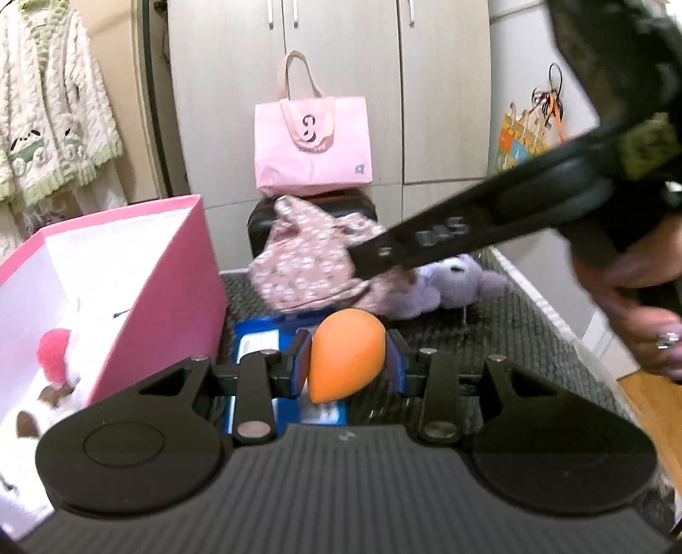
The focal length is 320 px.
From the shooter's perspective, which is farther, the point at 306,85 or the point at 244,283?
the point at 306,85

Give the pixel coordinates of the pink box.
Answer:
(166, 298)

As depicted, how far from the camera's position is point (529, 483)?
0.04 metres

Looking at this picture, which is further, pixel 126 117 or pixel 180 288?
pixel 126 117

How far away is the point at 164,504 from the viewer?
35mm

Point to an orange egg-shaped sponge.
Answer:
[347, 355]

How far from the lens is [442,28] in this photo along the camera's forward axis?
78.7 centimetres

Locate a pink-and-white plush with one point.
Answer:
(57, 362)

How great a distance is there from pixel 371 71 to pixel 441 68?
24.0 centimetres

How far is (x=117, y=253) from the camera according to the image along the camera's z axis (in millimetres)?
246

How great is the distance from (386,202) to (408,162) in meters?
0.16

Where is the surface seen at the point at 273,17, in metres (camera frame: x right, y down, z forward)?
(-0.206, -0.711, 0.701)

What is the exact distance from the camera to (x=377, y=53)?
81.0 centimetres

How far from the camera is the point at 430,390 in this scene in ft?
0.26

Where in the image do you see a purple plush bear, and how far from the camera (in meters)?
[455, 286], 0.251 meters

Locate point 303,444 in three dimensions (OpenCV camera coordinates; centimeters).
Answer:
(-0.8, 3.6, 5.6)

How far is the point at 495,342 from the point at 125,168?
1225 mm

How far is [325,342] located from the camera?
0.434 feet

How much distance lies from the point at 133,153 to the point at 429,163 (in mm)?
1053

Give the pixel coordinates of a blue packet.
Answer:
[255, 341]

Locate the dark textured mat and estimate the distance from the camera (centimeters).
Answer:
[489,333], 24.5 centimeters

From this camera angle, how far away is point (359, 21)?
0.75 meters

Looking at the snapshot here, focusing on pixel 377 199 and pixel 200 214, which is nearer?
pixel 200 214
